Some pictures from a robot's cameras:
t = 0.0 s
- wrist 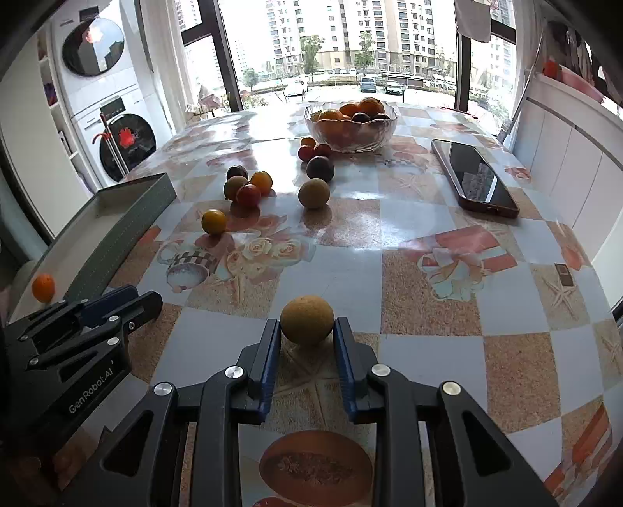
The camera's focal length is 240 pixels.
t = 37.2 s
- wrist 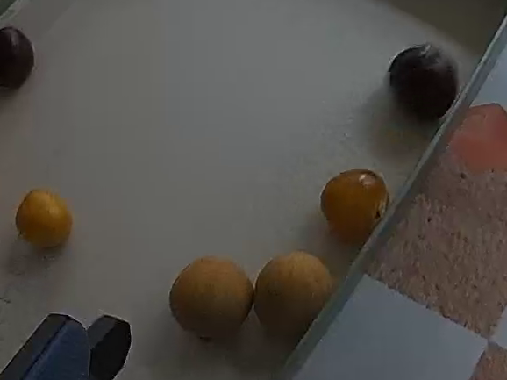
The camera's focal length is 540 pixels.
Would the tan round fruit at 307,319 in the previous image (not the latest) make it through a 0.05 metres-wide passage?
yes

